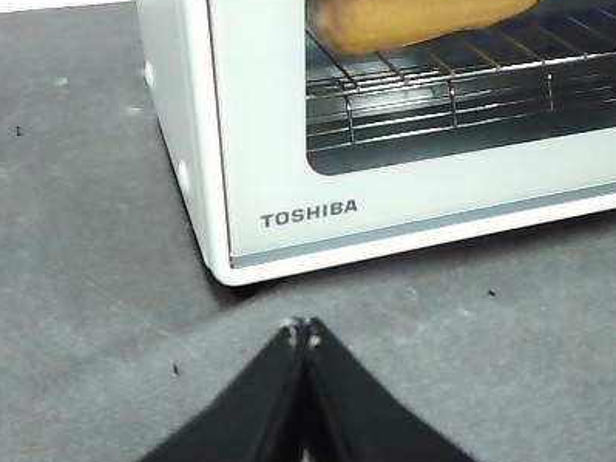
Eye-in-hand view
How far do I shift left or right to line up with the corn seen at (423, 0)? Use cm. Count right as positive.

+4.8

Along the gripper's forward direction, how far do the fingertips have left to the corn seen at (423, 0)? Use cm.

18.9

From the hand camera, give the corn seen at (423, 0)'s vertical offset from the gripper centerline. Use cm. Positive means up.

+4.7

